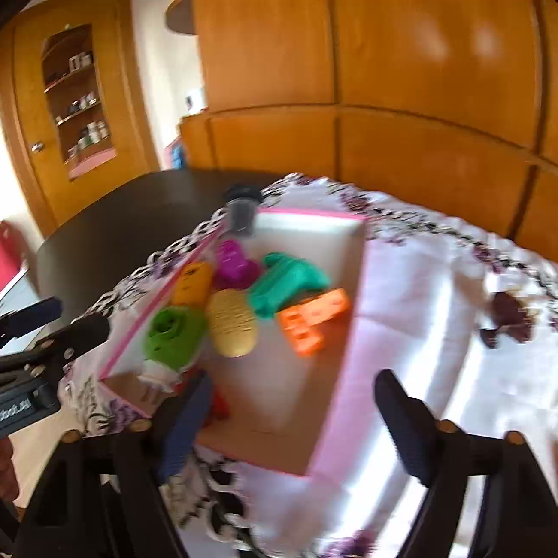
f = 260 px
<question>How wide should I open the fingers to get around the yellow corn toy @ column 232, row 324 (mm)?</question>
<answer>Best guess: 41 mm.</answer>
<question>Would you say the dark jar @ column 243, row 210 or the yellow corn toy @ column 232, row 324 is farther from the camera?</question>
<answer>My answer is the dark jar.</answer>
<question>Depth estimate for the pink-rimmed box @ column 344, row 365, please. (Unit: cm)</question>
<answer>20.3 cm from the camera.</answer>
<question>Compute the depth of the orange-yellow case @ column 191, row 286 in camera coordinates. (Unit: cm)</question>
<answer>Roughly 24.8 cm from the viewpoint.</answer>
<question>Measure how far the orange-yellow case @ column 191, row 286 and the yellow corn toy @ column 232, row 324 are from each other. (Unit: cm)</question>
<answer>7.0 cm or so.</answer>
